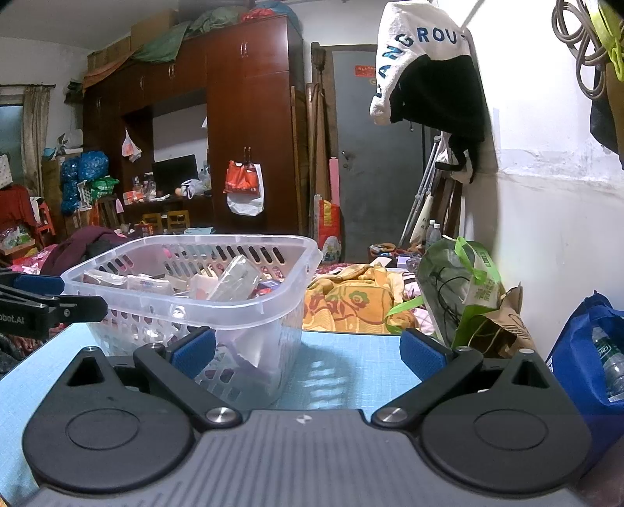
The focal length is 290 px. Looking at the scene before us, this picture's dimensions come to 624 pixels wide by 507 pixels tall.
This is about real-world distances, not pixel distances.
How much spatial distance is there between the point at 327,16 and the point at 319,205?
201.8 cm

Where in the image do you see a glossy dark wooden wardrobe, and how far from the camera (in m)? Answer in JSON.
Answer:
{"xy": [250, 129], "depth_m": 2.192}

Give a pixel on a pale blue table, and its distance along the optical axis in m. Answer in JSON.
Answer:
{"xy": [351, 363], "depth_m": 0.316}

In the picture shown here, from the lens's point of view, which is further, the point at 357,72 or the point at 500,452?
the point at 357,72

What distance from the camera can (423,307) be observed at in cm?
77.4

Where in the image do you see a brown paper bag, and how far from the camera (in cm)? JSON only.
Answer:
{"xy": [507, 332], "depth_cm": 54.7}

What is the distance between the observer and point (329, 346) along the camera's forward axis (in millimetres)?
350

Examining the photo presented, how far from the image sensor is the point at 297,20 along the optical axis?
2125 mm

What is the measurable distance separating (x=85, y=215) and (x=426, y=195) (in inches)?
120.12

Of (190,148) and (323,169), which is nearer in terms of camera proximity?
(323,169)

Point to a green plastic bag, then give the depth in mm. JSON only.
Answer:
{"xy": [460, 289], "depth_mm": 826}

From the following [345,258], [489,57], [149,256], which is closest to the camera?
[149,256]

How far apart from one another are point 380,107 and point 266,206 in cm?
155.8

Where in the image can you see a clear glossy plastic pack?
(234, 279)

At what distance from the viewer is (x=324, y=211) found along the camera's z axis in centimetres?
249.0

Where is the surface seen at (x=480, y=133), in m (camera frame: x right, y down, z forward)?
(0.672, -0.496, 0.914)

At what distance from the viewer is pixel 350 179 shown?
2494 mm

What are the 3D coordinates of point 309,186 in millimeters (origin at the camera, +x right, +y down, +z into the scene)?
(2, -658, 2531)

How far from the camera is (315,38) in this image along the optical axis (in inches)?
89.55

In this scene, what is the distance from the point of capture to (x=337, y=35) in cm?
222.2

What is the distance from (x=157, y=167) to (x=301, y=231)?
70.69 inches

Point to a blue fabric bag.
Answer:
[593, 351]

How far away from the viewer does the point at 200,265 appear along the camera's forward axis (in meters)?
0.388
